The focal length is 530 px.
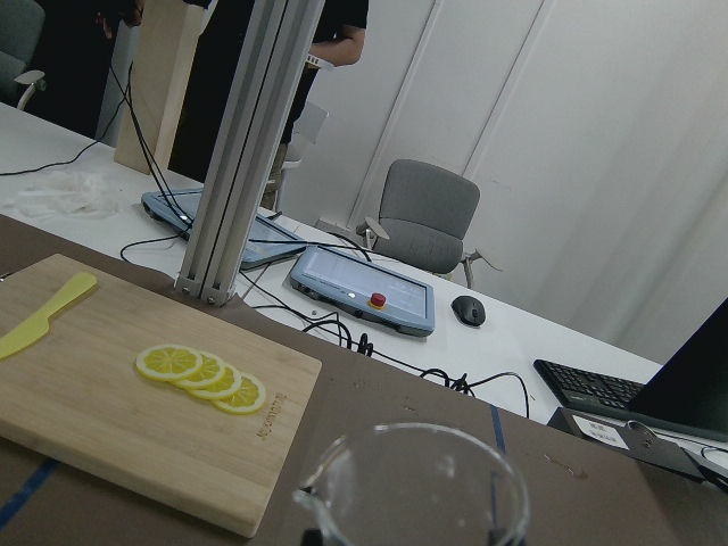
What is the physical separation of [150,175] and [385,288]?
0.634 meters

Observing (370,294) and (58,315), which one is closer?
(58,315)

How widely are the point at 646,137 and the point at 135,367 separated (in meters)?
2.481

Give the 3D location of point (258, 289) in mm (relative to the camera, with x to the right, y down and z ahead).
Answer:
(-194, 33, 957)

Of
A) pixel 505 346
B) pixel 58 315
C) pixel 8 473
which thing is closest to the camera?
pixel 8 473

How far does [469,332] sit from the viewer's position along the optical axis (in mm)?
1124

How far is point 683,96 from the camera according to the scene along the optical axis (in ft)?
7.491

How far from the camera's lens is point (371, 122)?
2430 millimetres

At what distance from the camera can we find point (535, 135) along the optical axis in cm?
239.4

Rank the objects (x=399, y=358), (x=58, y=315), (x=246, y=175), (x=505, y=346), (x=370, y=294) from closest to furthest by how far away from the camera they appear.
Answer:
(x=58, y=315), (x=246, y=175), (x=399, y=358), (x=370, y=294), (x=505, y=346)

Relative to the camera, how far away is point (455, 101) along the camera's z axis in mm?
2365

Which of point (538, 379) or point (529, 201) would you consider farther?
point (529, 201)

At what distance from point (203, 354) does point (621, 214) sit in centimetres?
241.1

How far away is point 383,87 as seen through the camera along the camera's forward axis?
7.771ft

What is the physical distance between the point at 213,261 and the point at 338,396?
216 millimetres

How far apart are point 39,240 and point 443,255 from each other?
1.695 metres

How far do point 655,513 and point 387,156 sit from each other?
2056 mm

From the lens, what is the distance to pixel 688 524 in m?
0.616

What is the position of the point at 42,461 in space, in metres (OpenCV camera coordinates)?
(-0.237, 0.140, 0.385)

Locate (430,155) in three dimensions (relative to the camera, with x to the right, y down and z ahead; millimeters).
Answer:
(305, -544, 2467)

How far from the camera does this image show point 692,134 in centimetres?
232.3

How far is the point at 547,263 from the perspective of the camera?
8.568 ft

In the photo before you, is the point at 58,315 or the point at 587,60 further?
the point at 587,60
